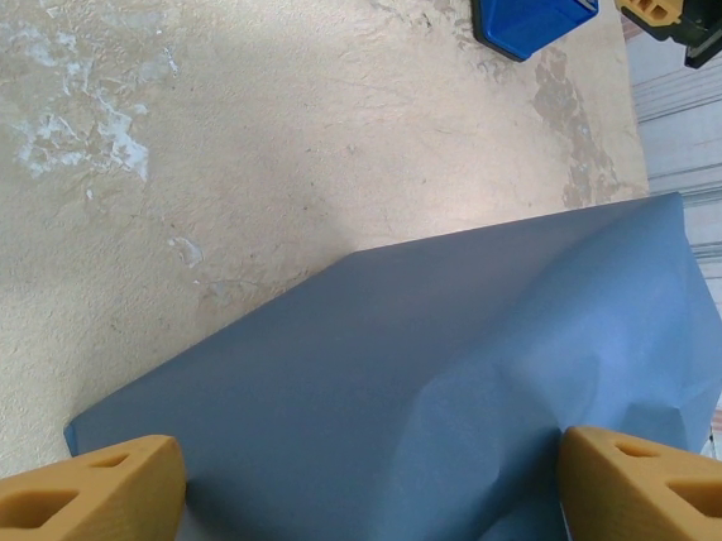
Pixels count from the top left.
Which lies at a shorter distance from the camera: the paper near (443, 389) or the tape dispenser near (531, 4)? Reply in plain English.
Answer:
The paper.
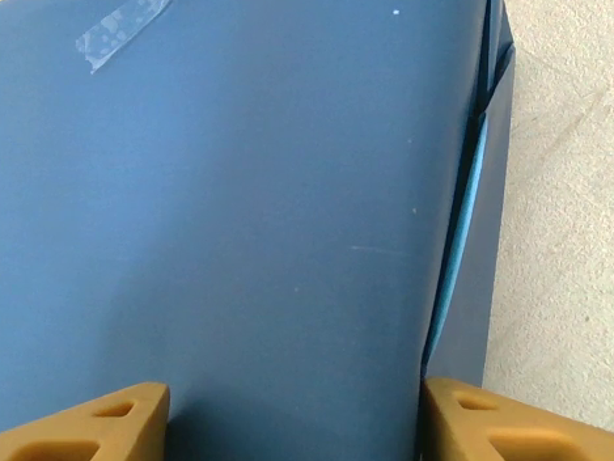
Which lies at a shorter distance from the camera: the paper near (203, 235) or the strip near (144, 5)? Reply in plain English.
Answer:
The paper.
